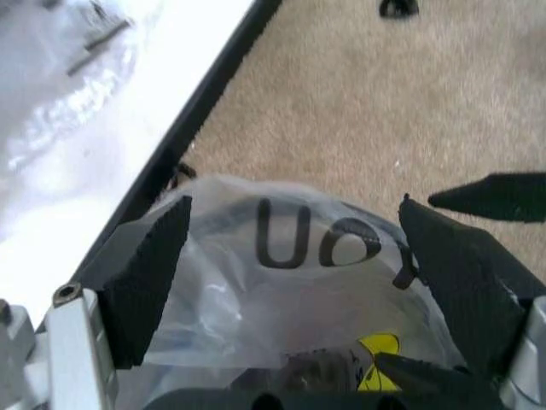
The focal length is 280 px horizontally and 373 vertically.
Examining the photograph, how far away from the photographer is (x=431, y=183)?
0.410m

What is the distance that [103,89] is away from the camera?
0.822 ft

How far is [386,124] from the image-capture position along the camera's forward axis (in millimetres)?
443

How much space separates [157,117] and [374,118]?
1.088 feet

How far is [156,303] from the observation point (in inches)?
3.77

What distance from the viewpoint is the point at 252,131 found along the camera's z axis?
463 mm

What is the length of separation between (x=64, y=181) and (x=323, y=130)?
356 mm

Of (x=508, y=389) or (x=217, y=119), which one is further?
(x=217, y=119)

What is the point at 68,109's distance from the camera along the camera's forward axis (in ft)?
0.788

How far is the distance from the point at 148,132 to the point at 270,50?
246mm

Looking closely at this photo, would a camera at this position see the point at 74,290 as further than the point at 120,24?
No

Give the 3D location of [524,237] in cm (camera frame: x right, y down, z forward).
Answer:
(34.0, 3.1, 37.2)

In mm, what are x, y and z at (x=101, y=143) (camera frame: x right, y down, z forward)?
(-202, -56, 328)

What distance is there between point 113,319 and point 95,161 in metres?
0.310

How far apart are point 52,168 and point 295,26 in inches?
16.42

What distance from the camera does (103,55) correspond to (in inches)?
9.25

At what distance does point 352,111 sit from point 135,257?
430 mm

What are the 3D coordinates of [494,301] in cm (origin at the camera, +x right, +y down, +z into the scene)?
(6.1, 1.9, 7.6)

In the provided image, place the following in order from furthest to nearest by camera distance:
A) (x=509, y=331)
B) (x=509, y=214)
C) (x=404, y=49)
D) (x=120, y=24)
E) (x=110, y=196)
1. (x=404, y=49)
2. (x=110, y=196)
3. (x=120, y=24)
4. (x=509, y=214)
5. (x=509, y=331)

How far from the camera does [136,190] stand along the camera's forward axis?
399 millimetres

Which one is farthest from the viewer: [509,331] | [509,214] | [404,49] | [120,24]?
[404,49]

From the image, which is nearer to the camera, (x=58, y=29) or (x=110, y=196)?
(x=58, y=29)

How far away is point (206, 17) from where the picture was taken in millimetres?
387
